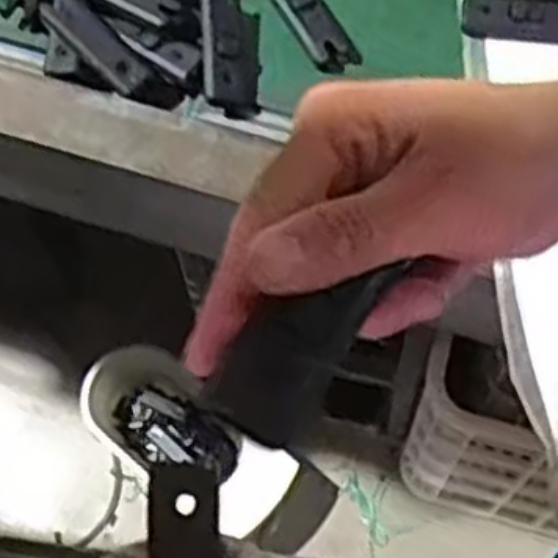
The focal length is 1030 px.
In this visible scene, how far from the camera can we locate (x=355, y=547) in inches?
53.75

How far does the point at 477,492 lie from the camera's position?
1304mm

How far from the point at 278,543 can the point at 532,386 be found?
86.0cm

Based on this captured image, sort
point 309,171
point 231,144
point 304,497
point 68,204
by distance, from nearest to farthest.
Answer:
1. point 309,171
2. point 231,144
3. point 68,204
4. point 304,497

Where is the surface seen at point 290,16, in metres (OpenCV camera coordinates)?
(0.008, -0.168, 0.667)

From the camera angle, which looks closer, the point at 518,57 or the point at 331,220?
the point at 331,220

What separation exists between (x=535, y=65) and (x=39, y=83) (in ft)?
1.04

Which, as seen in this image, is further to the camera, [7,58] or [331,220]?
[7,58]

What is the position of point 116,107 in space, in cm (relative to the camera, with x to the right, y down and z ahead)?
(-10.0, -10.6, 64.0)

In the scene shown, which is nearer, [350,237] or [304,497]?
[350,237]

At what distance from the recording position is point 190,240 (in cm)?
68.2

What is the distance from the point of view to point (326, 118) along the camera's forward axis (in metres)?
0.29

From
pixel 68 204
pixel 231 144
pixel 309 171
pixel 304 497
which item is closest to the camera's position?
pixel 309 171

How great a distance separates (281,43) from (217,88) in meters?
0.07

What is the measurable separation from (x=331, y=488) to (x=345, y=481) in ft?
0.07

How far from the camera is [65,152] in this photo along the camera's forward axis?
24.99 inches

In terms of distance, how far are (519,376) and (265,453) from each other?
725 millimetres

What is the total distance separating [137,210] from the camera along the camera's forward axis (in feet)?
2.21

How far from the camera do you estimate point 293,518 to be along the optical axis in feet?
4.58

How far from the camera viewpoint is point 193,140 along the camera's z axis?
634 millimetres

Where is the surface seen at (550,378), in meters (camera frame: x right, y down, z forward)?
(0.159, 0.058, 0.596)

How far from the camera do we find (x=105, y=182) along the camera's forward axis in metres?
0.65

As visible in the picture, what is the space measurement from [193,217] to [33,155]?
10.7 cm
